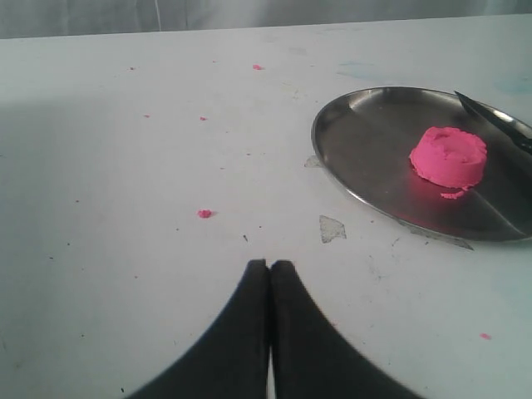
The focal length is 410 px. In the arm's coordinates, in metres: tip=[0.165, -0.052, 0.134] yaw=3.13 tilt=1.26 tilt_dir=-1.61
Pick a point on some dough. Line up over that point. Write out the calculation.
Dough: pixel (449, 155)
Spot straight below the gripper: below the image
Gap right in the image ~ 0.179 m
Gap up in the image ~ 0.240 m
Image right, in the arm's axes = (cos(yaw), sin(yaw)) = (cos(3.13), sin(3.13)) = (-1.000, 0.012)
Image up, in the arm's axes = (-sin(yaw), cos(yaw)) = (-0.012, -1.000)
Move = gap right * image right + gap up * image up = 0.179 * (-1.000, 0.012) + 0.240 * (-0.012, -1.000) = (-0.182, -0.238) m
Target = tip + move = (0.165, -0.052) + (-0.182, -0.238) = (-0.017, -0.290) m
Distance to move = sqrt((-0.182)**2 + (-0.238)**2) = 0.300 m
Lined up before moving (within 0.02 m)? 0.300 >= 0.02, so no
